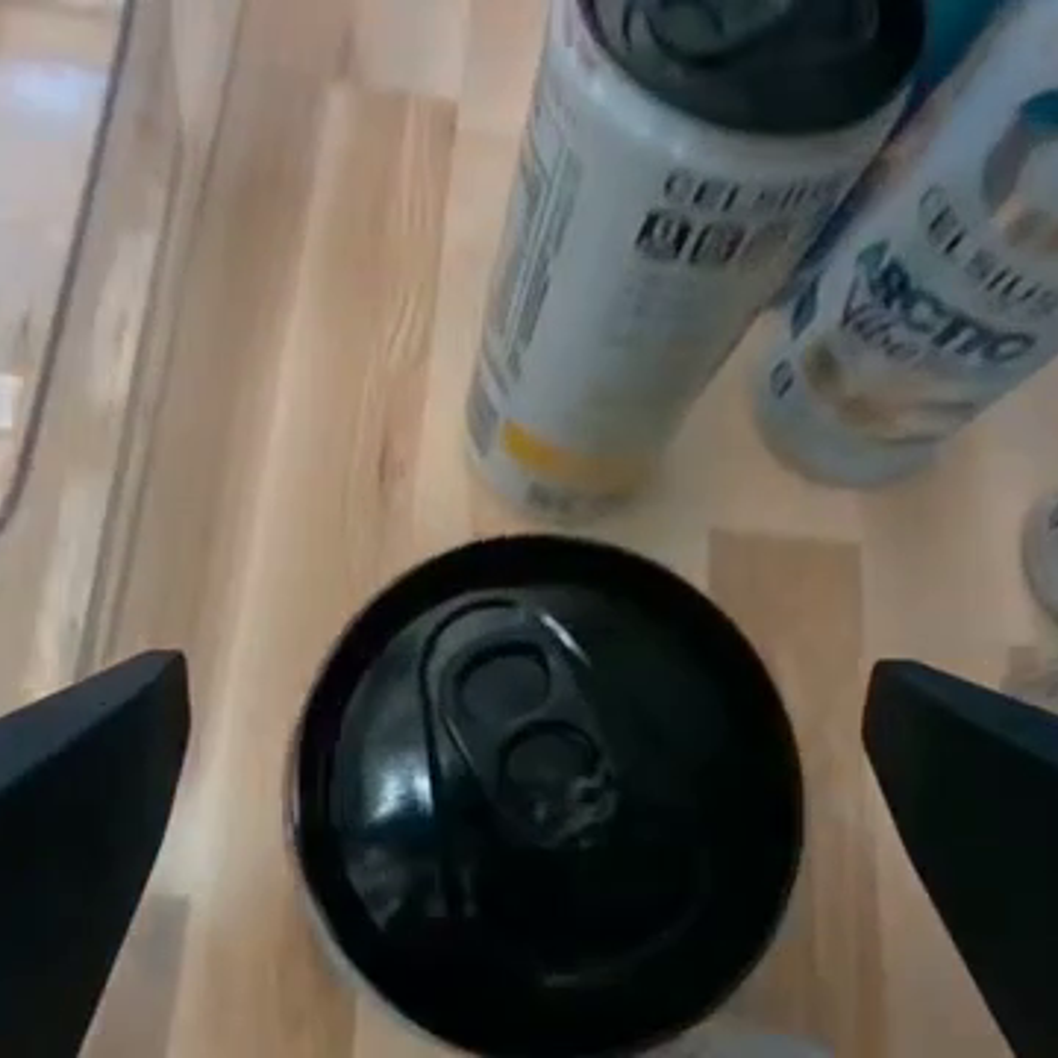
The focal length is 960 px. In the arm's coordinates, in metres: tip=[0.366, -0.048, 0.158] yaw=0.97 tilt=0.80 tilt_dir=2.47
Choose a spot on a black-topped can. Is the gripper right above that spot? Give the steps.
Black-topped can: pixel (545, 771)
Spot straight below the gripper: (516, 731)
Gap right in the image ≈ 0.004 m
Gap up in the image ≈ -0.004 m
Image right, in the arm's axes = (cos(yaw), sin(yaw)) = (cos(0.97), sin(0.97)) = (0.565, 0.825)
Image up, in the arm's axes = (-sin(yaw), cos(yaw)) = (-0.825, 0.565)
Move = gap right * image right + gap up * image up = 0.004 * (0.565, 0.825) + (-0.004) * (-0.825, 0.565) = (0.006, 0.001) m
Target = tip + move = (0.366, -0.048) + (0.006, 0.001) = (0.372, -0.047) m
Distance to move = sqrt(0.006^2 + 0.001^2) = 0.006 m
Lined up (within 0.02 m)? 0.006 < 0.02, so yes
